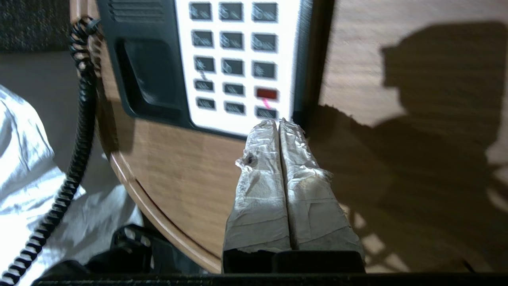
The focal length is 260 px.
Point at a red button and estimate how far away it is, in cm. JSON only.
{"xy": [267, 93], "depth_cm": 15.2}
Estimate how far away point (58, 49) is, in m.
0.479
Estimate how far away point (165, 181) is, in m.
0.268
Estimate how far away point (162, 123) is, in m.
0.202
